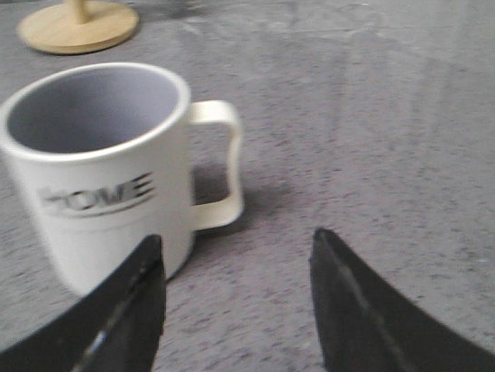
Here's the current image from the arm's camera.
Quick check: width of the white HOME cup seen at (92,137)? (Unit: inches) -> ~4.2 in
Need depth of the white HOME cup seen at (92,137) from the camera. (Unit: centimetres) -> ~24.4 cm
